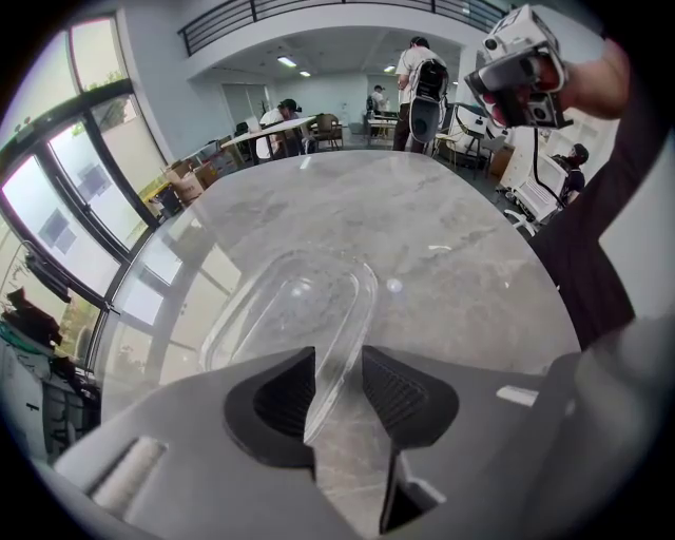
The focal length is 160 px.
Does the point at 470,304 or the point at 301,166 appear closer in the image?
the point at 470,304

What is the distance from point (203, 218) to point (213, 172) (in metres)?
3.202

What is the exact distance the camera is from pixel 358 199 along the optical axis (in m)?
0.233

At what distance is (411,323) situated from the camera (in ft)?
0.409

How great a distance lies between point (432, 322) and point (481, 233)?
0.164 m

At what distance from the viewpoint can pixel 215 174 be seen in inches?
88.23

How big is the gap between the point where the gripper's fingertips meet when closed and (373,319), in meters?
0.034

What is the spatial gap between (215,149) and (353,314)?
4.080 metres

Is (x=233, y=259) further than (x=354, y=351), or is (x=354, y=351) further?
(x=233, y=259)

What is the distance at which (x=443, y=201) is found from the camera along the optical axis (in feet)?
0.722

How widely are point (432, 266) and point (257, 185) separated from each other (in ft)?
1.207

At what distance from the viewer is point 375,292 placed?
14.4cm

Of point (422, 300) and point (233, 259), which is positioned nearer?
point (422, 300)

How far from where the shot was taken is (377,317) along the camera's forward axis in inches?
5.13

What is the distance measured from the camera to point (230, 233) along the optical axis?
0.216 meters

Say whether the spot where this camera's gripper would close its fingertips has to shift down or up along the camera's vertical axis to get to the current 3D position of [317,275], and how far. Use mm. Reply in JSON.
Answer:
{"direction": "up", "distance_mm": 47}

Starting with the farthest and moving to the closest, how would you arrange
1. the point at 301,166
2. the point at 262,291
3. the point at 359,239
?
the point at 301,166 → the point at 359,239 → the point at 262,291

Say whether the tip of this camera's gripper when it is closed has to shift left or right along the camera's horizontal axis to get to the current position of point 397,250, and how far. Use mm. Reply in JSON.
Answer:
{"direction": "right", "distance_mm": 60}

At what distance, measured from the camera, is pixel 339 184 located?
10.61 inches

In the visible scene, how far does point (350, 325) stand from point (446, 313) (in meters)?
0.088

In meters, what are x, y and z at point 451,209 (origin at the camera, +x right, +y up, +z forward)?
(0.182, 0.095, 0.208)

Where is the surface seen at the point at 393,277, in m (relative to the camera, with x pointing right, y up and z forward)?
(0.057, -0.008, 0.150)

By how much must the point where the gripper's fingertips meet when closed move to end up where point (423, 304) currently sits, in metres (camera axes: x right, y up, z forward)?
(0.072, 0.022, 0.022)

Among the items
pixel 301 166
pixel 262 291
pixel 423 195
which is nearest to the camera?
pixel 262 291

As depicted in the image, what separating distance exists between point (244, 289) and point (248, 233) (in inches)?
3.72

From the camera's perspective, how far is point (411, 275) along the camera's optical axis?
5.90 inches

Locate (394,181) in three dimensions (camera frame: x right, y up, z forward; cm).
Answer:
(11.0, 16.4, 26.4)
